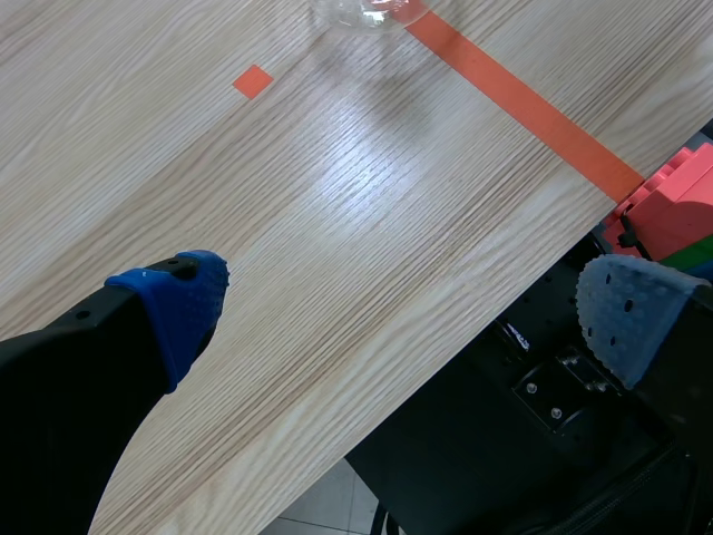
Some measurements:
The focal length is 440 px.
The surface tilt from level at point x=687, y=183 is 26 degrees.
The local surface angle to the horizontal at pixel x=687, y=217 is 74 degrees.
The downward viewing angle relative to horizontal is 74 degrees.
